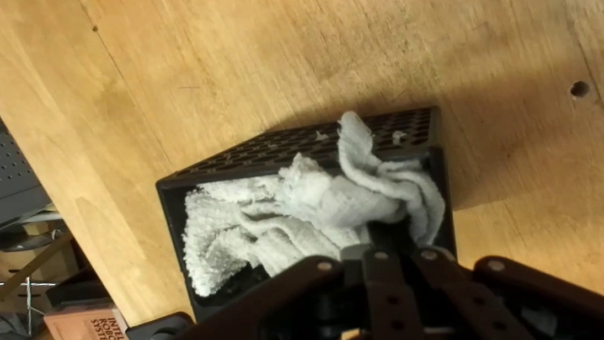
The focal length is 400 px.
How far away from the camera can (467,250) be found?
0.968ft

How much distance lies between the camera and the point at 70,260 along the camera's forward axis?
1.58m

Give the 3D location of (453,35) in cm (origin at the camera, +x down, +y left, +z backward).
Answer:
(-8.7, -9.7, -26.1)

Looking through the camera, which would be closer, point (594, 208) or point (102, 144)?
point (594, 208)

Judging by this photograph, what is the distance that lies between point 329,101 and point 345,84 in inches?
0.67

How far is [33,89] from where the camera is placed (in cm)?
37.8

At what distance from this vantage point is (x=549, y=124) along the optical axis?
0.844 feet

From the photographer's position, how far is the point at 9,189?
96.8 centimetres

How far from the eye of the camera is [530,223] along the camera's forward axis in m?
0.28

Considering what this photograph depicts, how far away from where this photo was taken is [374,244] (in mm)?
138

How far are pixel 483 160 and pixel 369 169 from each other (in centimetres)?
15.5

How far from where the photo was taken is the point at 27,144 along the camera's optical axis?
399 millimetres

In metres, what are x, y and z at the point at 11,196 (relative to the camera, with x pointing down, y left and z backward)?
(0.062, 0.686, -0.966)

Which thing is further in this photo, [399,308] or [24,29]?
[24,29]

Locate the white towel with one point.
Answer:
(306, 202)

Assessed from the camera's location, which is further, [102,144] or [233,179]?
[102,144]

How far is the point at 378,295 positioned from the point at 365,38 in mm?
218

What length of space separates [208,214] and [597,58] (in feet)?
0.80
